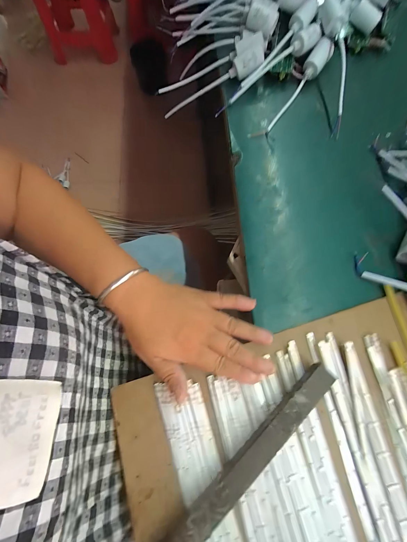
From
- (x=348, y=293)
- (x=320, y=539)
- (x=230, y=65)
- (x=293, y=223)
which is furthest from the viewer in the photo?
(x=230, y=65)

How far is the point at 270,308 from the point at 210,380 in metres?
0.104

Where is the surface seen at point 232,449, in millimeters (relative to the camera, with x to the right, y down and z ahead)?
(27, 167, 214)

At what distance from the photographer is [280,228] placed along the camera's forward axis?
295mm

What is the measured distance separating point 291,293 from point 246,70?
345 mm

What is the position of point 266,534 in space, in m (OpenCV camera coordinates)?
(0.055, 0.228, 0.197)

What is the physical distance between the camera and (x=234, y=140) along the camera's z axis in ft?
1.085

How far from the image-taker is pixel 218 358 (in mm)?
225

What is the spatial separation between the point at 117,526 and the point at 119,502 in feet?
0.051

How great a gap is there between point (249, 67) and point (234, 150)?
0.138 meters

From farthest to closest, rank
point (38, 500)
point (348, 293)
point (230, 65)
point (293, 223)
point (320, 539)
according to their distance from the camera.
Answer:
1. point (230, 65)
2. point (293, 223)
3. point (348, 293)
4. point (320, 539)
5. point (38, 500)

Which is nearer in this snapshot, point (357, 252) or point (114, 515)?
point (114, 515)

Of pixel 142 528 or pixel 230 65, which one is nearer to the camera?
pixel 142 528

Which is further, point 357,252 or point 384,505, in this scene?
point 357,252

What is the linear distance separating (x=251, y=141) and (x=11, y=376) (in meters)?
0.370

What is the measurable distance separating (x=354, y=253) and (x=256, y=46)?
330 millimetres

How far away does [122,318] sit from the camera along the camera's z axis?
0.229 meters

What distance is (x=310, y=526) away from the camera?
0.651 feet

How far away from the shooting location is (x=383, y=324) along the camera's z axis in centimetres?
25.2

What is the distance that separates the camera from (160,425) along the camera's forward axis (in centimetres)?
22.3

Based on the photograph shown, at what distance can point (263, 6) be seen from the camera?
0.355 metres

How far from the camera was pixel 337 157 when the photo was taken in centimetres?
32.5

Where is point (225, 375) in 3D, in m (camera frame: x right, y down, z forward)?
(0.022, 0.104, 0.228)
